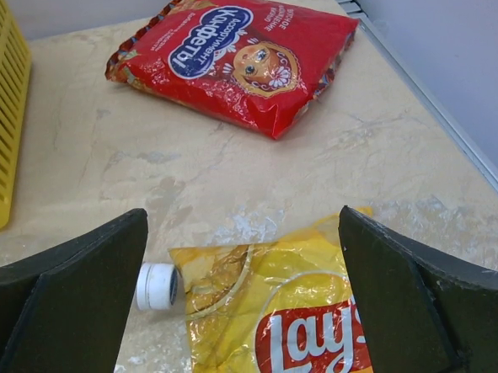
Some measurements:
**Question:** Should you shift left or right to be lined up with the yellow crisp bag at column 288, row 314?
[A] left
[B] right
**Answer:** [B] right

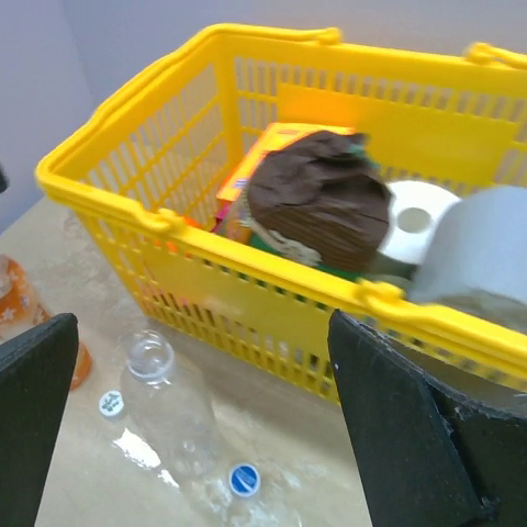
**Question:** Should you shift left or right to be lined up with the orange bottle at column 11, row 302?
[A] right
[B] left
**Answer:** [B] left

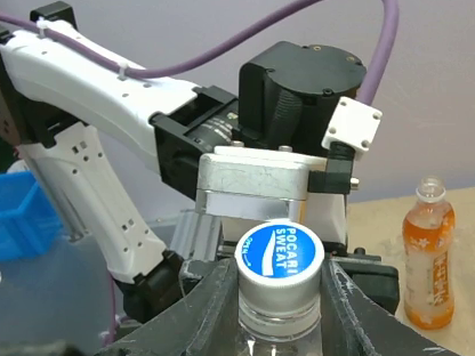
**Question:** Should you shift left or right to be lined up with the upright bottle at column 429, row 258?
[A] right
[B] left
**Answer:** [A] right

